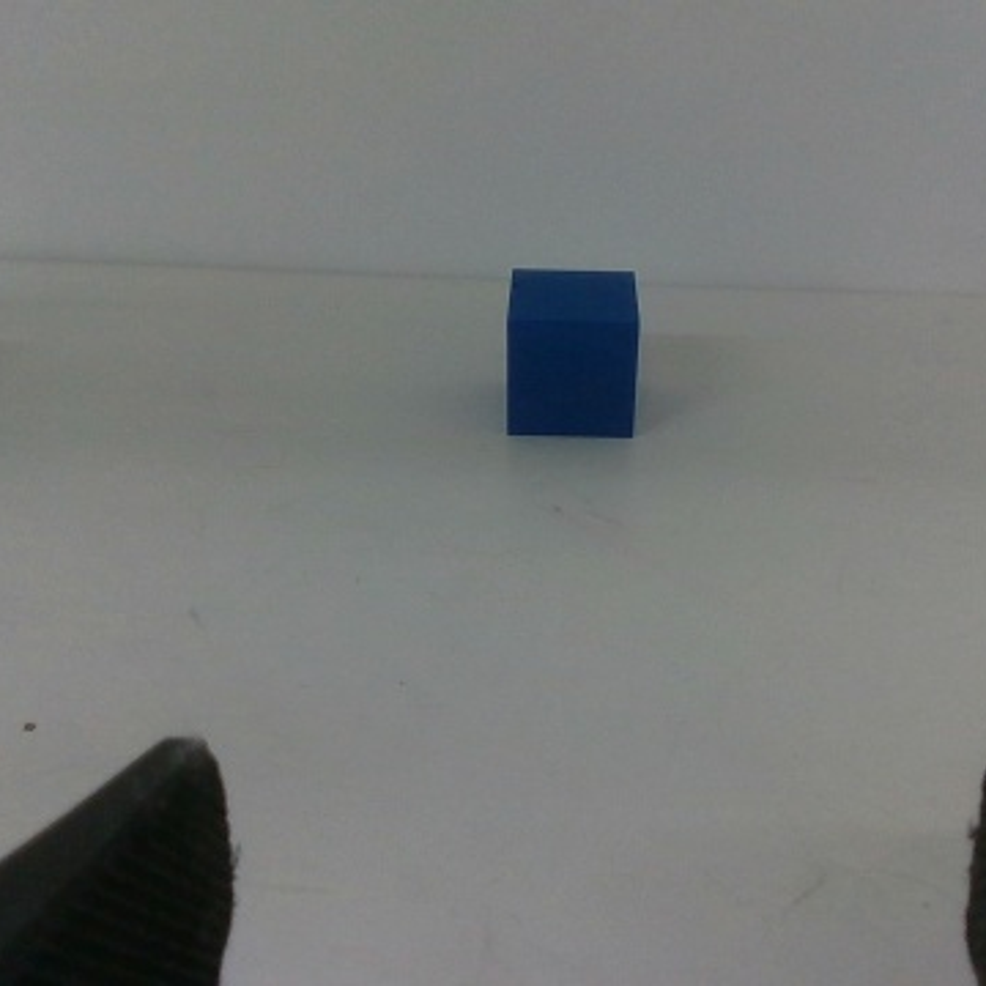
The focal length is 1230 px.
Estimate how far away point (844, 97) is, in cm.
58.9
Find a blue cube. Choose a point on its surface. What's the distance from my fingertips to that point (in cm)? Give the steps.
Where the fingertips would meet: pixel (600, 833), depth ≈ 11.9 cm
Blue cube: pixel (576, 305), depth ≈ 47.7 cm
Ahead = object depth - fingertip depth = 47.7 - 11.9 = 35.8 cm
Right of the fingertips ≈ 1.3 cm
Down from the fingertips ≈ -10.7 cm
Straight-line distance = √(ahead² + right² + down²) = √(35.8² + 1.3² + (-10.7)²) = 37.4 cm
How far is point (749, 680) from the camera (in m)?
0.369
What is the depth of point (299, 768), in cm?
33.4
